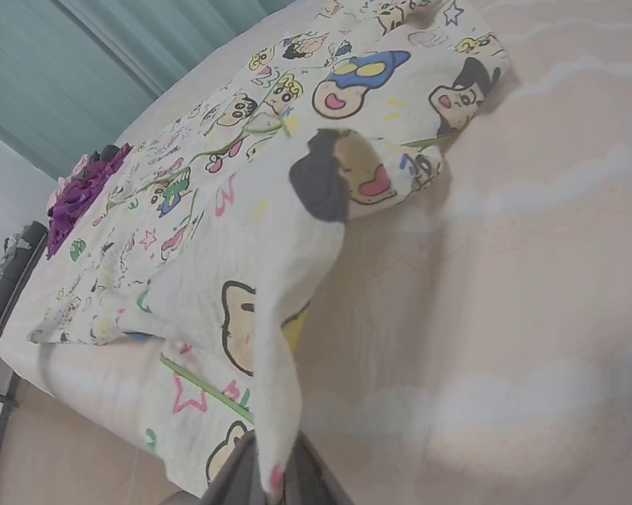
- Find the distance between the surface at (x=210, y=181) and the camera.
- 0.237 m
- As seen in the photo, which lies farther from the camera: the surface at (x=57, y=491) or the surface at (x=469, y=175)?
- The surface at (x=57, y=491)
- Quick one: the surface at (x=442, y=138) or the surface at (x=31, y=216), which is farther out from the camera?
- The surface at (x=31, y=216)
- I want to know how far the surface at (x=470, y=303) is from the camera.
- 0.095 m
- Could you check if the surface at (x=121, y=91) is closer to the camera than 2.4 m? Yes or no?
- Yes
